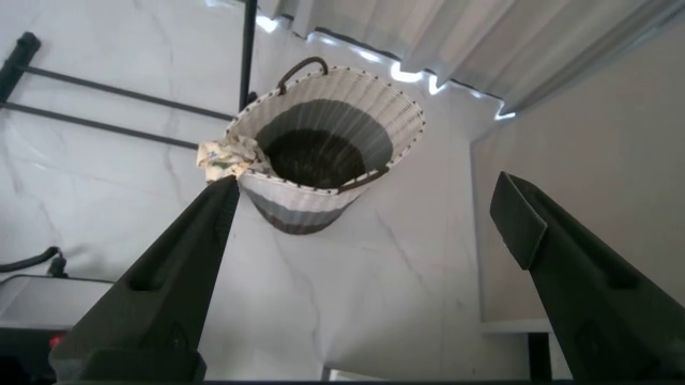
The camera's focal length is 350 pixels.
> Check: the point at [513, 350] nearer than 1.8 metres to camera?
yes
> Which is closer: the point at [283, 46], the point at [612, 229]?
the point at [612, 229]
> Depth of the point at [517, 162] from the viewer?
1.30 metres
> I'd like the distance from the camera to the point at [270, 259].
1.11 metres
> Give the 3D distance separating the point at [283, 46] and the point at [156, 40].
0.47 metres
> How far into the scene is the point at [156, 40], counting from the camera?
1.27 metres
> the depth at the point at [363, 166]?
1.15 metres
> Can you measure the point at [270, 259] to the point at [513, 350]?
0.93 metres
